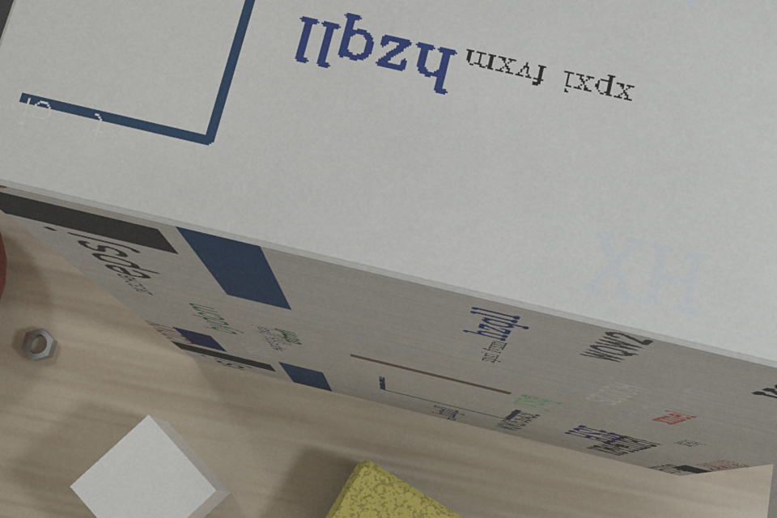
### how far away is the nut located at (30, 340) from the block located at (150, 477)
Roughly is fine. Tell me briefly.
Around 73 millimeters.

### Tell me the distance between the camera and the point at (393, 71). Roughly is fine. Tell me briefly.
That's 172 millimeters.

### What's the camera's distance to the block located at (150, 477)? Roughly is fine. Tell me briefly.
Looks like 332 millimeters.

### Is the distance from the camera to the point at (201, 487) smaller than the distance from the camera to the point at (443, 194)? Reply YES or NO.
NO

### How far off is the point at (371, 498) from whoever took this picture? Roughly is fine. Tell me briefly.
Approximately 334 millimeters.

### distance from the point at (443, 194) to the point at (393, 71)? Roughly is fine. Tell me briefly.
Roughly 21 millimeters in a straight line.

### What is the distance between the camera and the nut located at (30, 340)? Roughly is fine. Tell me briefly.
Depth: 370 millimeters.

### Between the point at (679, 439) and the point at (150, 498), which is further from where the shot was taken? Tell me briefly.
the point at (150, 498)

